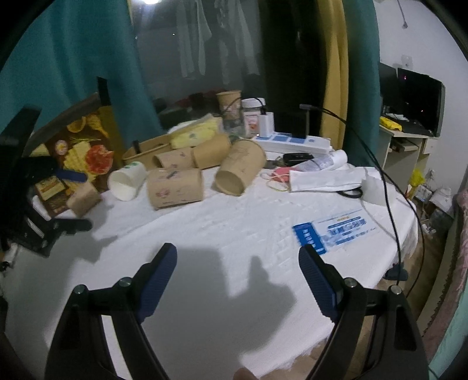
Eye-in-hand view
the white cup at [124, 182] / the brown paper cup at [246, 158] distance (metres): 0.266
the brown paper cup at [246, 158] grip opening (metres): 0.058
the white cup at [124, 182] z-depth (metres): 0.338
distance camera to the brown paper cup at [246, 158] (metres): 0.292
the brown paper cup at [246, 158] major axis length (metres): 0.105
